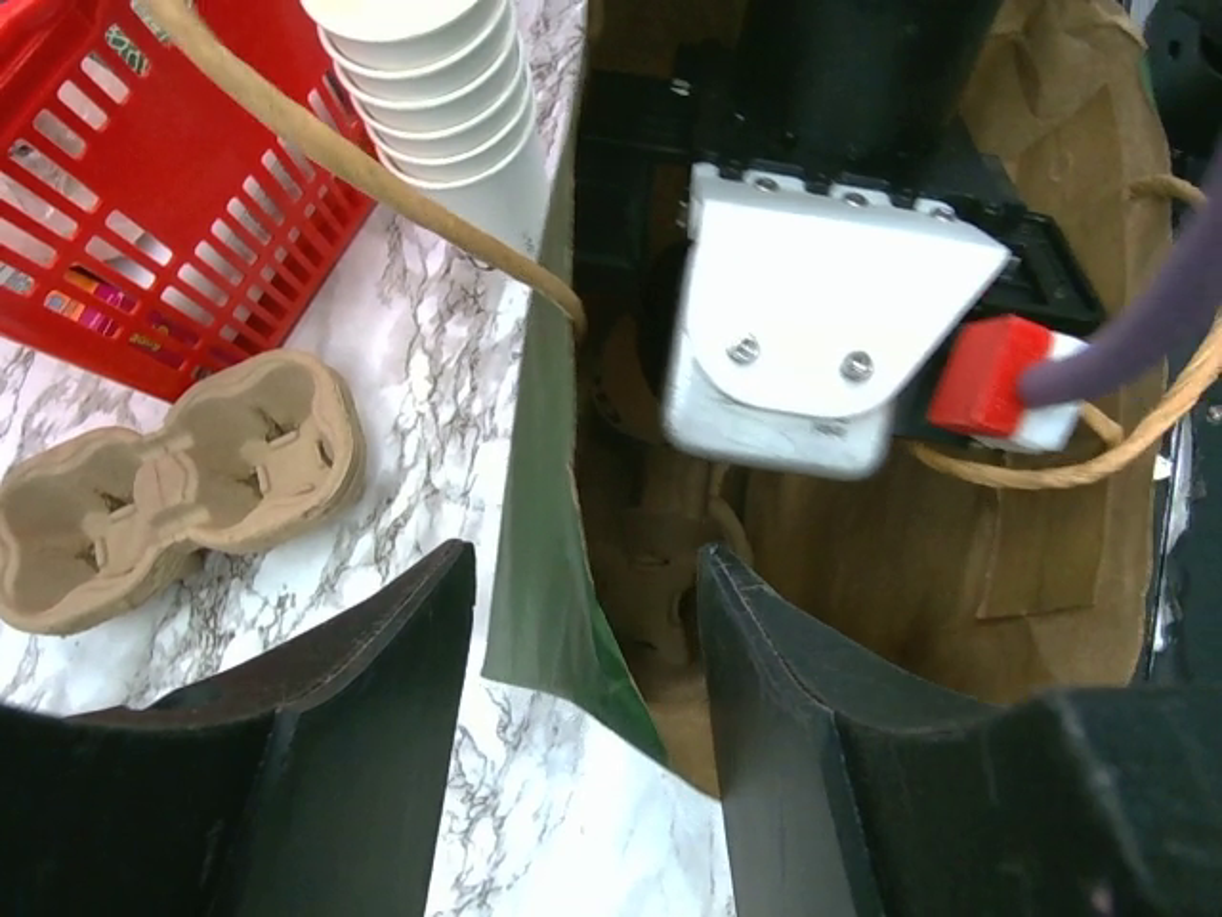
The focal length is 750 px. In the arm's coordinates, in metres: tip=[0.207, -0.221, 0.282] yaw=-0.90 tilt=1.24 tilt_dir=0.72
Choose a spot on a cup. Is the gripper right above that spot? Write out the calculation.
Cup: at (375, 33)
Where the gripper would land: (681, 681)
Error right in the picture ≈ -0.101 m
Error up in the picture ≈ 0.238 m
Picture right, in the arm's axes = (cos(yaw), sin(yaw)) = (cos(-0.90), sin(-0.90)) = (0.622, -0.783)
Picture up, in the arm's axes = (-sin(yaw), cos(yaw)) = (0.783, 0.622)
Move = error right * picture right + error up * picture up = -0.101 * (0.622, -0.783) + 0.238 * (0.783, 0.622) = (0.124, 0.227) m
Goal = tip + move = (0.207, -0.221) + (0.124, 0.227) = (0.331, 0.006) m
Distance to move = sqrt(0.124^2 + 0.227^2) = 0.259 m
Lined up (within 0.02 m)? 0.259 >= 0.02, so no
